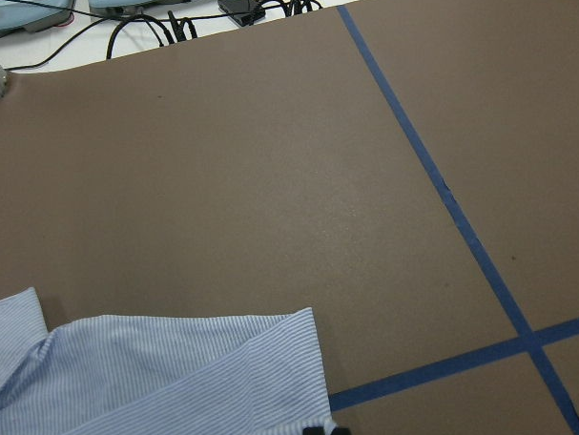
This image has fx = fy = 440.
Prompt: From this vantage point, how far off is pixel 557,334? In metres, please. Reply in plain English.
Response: Pixel 557,334 is at a depth of 0.289m.

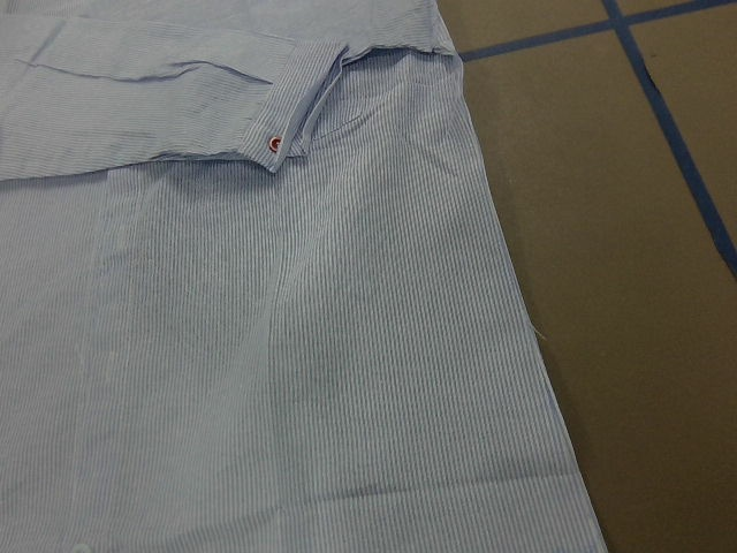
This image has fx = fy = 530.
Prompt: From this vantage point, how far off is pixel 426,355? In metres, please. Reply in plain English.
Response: Pixel 426,355 is at a depth of 0.308m.

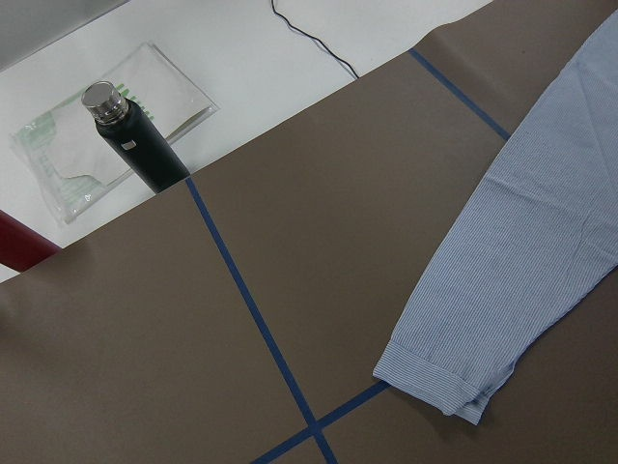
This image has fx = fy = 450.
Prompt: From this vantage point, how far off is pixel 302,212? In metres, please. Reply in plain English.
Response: Pixel 302,212 is at a depth of 0.606m.

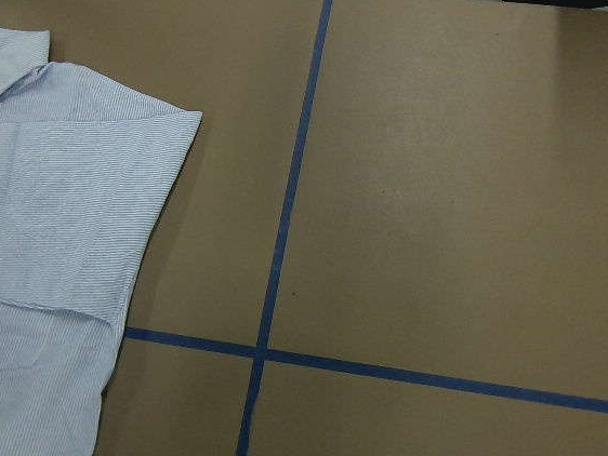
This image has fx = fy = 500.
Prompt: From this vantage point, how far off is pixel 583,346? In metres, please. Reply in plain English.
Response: Pixel 583,346 is at a depth of 0.429m.

